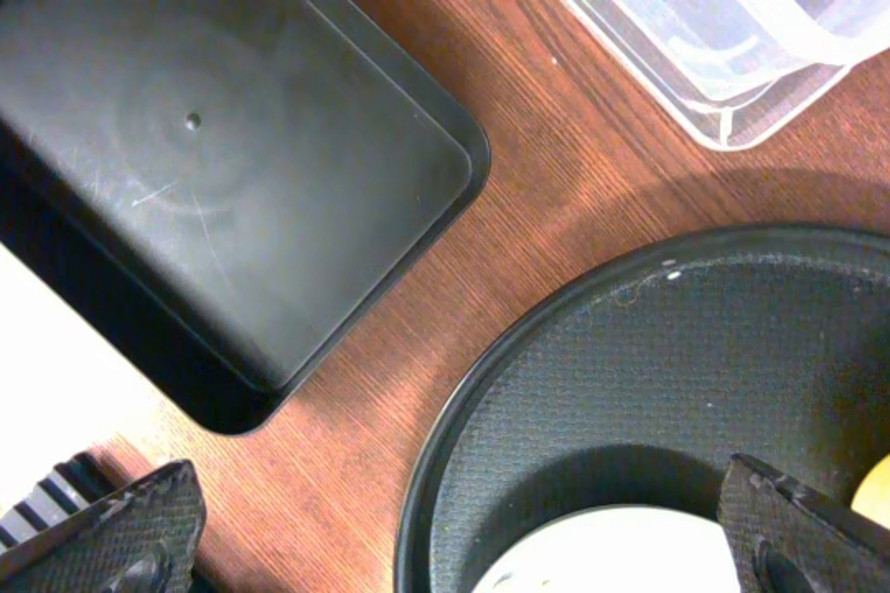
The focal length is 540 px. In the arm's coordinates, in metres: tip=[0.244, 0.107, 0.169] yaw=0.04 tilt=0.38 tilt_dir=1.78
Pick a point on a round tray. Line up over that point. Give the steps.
Round tray: at (778, 343)
Going straight down, the gripper lands at: (488, 333)
Error right in the image ≈ 0.144 m
Error up in the image ≈ -0.001 m
Image right, in the arm's axes = (cos(yaw), sin(yaw)) = (cos(0.04), sin(0.04)) = (0.999, 0.040)
Image up, in the arm's axes = (-sin(yaw), cos(yaw)) = (-0.040, 0.999)
Move = error right × image right + error up × image up = 0.144 × (0.999, 0.040) + (-0.001) × (-0.040, 0.999) = (0.144, 0.005) m
Goal = tip + move = (0.244, 0.107) + (0.144, 0.005) = (0.388, 0.112) m
Length of the move = √(0.144² + 0.005²) = 0.144 m
Lined up before moving (within 0.02 m)? 0.144 ≥ 0.02, so no
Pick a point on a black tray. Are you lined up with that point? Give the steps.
Black tray: at (236, 134)
Going straight down, the gripper lands at: (488, 333)
Error right in the image ≈ -0.129 m
Error up in the image ≈ 0.100 m
Image right, in the arm's axes = (cos(yaw), sin(yaw)) = (cos(0.04), sin(0.04)) = (0.999, 0.040)
Image up, in the arm's axes = (-sin(yaw), cos(yaw)) = (-0.040, 0.999)
Move = error right × image right + error up × image up = -0.129 × (0.999, 0.040) + 0.100 × (-0.040, 0.999) = (-0.133, 0.095) m
Goal = tip + move = (0.244, 0.107) + (-0.133, 0.095) = (0.111, 0.202) m
Length of the move = √((-0.133)² + 0.095²) = 0.163 m
Lined up (within 0.02 m)? 0.163 ≥ 0.02, so no
